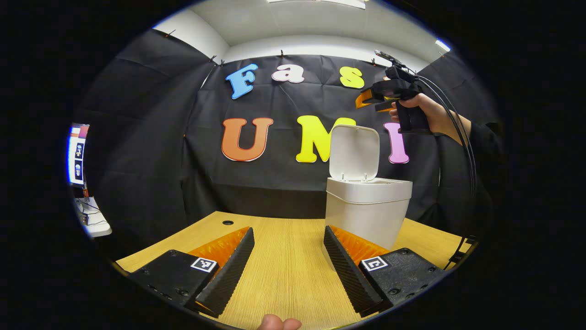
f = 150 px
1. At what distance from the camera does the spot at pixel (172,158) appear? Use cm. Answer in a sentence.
The spot at pixel (172,158) sits 61.0 centimeters from the camera.
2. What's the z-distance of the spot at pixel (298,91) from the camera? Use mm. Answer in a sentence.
Measured from the camera, the spot at pixel (298,91) is 768 millimeters away.
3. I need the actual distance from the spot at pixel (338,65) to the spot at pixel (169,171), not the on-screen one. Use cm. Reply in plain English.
Straight-line distance, the spot at pixel (338,65) to the spot at pixel (169,171): 133.1 centimeters.
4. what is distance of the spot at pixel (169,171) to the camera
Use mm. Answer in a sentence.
From the lens, the spot at pixel (169,171) is about 586 millimeters away.
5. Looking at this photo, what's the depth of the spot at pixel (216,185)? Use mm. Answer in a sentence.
The spot at pixel (216,185) lies at roughly 728 millimeters from the camera.
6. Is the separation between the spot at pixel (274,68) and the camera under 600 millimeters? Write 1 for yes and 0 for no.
0
